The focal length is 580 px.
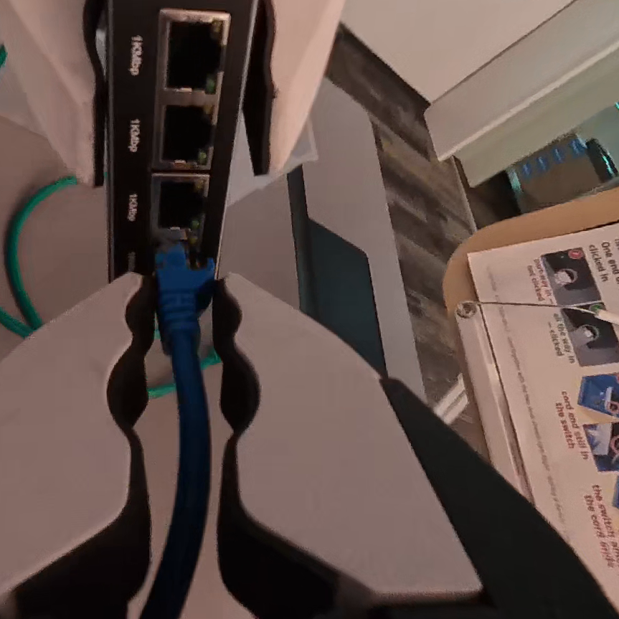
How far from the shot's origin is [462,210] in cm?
343.9

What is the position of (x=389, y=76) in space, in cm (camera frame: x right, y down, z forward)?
(41.2, -135.4, 351.4)

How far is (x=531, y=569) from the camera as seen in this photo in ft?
0.239

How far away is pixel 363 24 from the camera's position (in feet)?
10.393

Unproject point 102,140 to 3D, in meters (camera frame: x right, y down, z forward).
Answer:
(-0.046, -0.038, 0.120)

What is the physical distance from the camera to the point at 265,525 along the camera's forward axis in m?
0.071

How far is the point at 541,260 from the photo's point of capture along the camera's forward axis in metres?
0.423

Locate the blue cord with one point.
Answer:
(185, 430)

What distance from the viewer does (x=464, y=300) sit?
1.401ft

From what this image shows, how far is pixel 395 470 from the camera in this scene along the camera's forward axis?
0.271 feet

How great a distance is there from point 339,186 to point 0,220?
0.423 m

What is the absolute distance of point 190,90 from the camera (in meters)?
0.113
